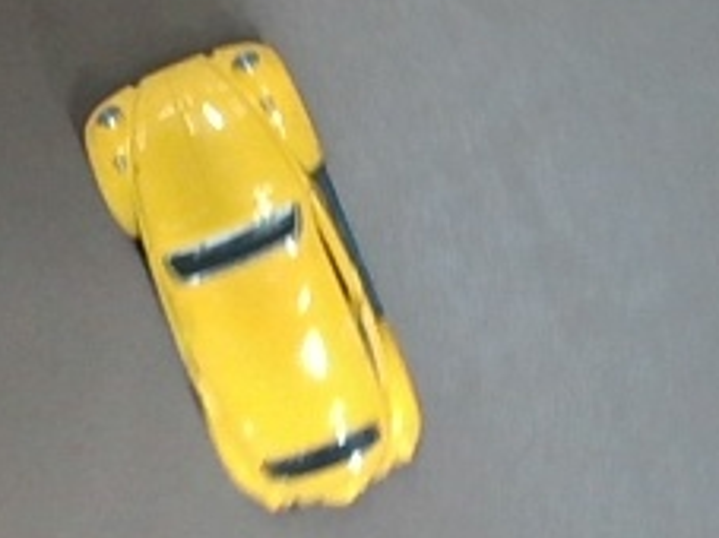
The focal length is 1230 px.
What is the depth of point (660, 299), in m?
0.282
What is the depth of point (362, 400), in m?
0.251
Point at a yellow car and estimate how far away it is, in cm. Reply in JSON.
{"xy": [210, 159], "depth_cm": 24.4}
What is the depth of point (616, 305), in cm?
28.2
